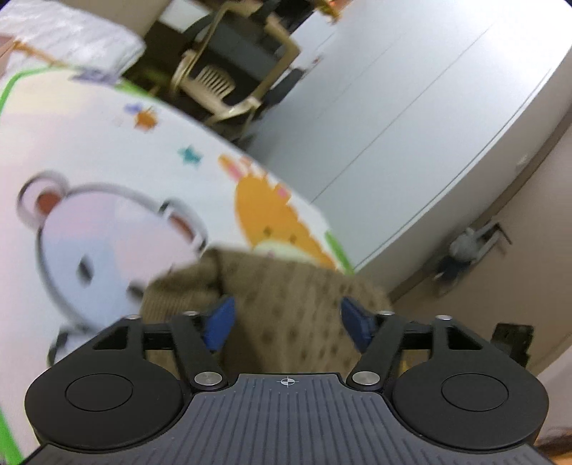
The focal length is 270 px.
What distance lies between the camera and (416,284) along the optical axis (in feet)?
3.97

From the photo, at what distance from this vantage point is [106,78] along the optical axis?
33.6 centimetres

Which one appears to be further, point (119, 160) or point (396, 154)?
point (396, 154)

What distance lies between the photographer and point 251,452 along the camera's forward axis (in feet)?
0.12

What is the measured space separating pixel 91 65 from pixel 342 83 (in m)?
1.15

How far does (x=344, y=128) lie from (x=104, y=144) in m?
1.05

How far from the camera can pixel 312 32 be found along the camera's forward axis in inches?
49.74

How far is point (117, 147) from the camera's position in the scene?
270 millimetres

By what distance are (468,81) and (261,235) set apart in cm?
101.4

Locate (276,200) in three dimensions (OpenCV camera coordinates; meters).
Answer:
(-0.017, -0.069, 0.503)

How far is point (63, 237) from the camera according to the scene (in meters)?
0.16

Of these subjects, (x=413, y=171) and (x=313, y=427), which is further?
(x=413, y=171)

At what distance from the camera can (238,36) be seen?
41.15 inches

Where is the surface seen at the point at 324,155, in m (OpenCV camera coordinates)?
(0.173, -0.370, 1.158)

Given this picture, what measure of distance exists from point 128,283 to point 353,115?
1.16m

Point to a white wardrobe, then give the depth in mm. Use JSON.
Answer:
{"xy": [411, 107], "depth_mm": 891}

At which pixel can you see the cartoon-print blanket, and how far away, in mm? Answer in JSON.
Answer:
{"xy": [107, 143], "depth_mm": 260}

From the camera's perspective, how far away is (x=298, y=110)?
1353mm

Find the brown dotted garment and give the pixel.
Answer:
(286, 286)

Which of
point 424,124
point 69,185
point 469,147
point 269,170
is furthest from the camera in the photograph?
point 269,170
